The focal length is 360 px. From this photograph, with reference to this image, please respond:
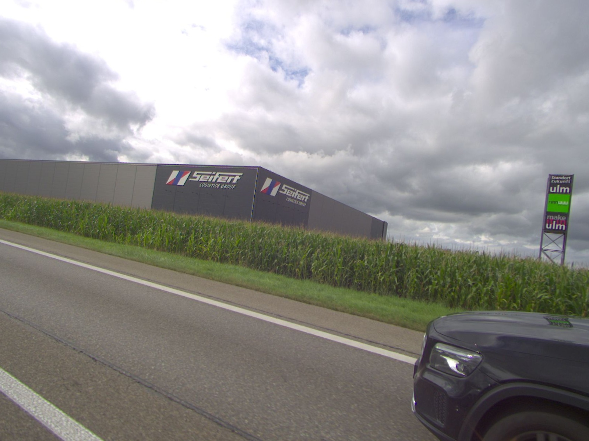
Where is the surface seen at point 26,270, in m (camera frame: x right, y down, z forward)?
(-5.63, 1.01, 7.54)

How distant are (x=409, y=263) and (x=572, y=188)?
79.3 m

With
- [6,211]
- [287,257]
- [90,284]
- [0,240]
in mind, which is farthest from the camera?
[6,211]

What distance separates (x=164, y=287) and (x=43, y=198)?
26684 mm

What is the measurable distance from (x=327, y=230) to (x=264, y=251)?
398 centimetres

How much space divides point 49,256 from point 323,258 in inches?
343

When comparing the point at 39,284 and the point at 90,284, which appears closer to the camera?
the point at 39,284

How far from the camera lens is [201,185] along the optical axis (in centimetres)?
7977

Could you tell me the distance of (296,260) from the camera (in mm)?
13812

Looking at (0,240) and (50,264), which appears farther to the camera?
(0,240)

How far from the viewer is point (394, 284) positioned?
12.0m

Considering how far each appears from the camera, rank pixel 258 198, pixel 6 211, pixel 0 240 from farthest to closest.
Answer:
pixel 258 198, pixel 6 211, pixel 0 240

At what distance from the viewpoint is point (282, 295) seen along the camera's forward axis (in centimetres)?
893

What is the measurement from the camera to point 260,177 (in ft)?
240

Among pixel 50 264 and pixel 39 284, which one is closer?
pixel 39 284

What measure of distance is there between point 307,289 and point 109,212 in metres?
15.7

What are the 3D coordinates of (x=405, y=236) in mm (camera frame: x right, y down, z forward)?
(4115, 558, 13518)

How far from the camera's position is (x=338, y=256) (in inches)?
594

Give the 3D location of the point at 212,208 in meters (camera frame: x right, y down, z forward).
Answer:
(-17.52, -2.45, 77.59)

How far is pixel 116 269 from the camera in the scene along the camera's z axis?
9.25 meters

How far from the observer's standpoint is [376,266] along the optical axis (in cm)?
1314

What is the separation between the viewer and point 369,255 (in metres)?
13.6

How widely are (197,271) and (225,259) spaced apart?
496 cm
